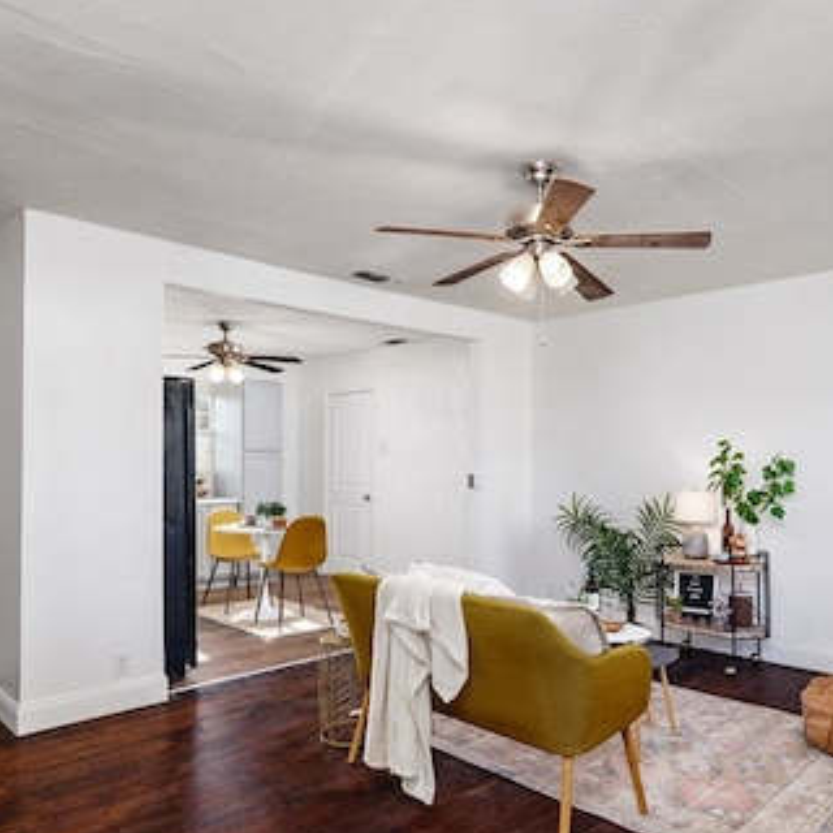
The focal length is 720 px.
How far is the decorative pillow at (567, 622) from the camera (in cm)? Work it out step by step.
Endpoints: (530, 597), (594, 655)
Real size ≈ 29.9 cm
Apparent size = √((594 - 530)² + (655 - 597)²) = 86 px
Distance from the camera = focal length × real size / apparent size = 720 × 29.9 / 86 = 250.3 cm
